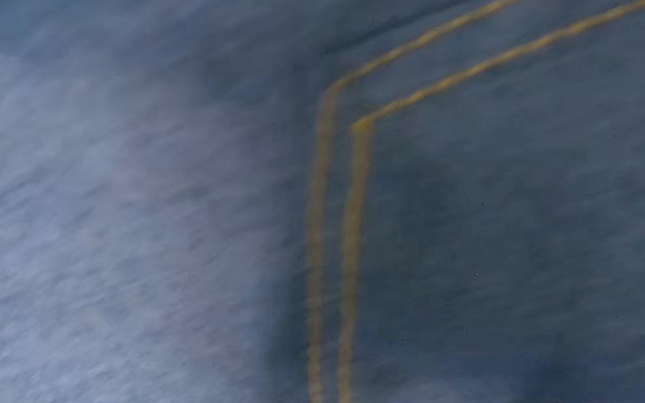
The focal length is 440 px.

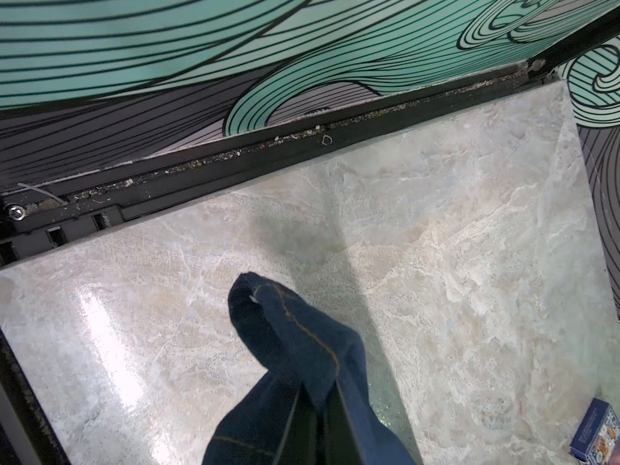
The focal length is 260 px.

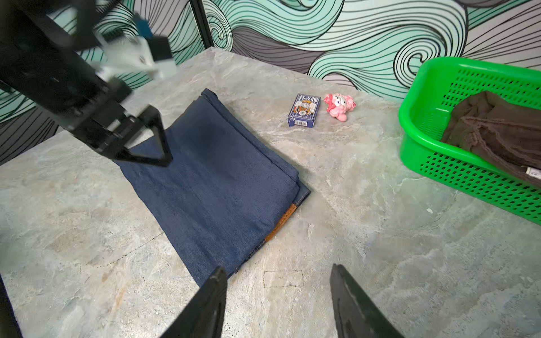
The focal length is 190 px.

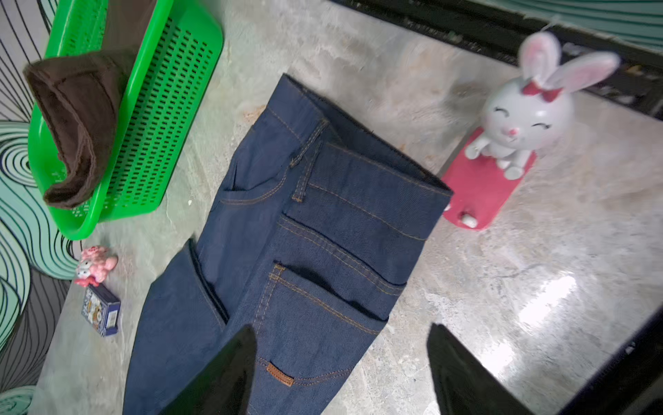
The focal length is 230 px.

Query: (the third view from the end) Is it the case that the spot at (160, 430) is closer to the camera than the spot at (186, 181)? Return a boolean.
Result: true
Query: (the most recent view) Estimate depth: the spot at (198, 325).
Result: 0.334 meters
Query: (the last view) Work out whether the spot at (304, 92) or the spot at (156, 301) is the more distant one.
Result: the spot at (156, 301)
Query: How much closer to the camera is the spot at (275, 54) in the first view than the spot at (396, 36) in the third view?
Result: 0.347 meters
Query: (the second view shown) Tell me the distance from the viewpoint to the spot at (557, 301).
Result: 0.381 meters
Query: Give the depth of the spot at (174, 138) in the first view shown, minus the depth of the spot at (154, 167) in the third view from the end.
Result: -0.168 meters
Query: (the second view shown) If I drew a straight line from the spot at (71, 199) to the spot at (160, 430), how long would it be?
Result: 0.196 meters
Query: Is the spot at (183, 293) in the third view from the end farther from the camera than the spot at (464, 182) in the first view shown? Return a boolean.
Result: true
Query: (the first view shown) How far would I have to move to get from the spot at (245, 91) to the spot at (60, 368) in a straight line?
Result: 0.083 meters
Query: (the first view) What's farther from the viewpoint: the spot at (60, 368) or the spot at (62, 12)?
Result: the spot at (60, 368)
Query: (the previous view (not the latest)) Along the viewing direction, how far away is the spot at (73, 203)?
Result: 0.359 meters
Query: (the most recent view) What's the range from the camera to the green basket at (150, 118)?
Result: 0.300 meters
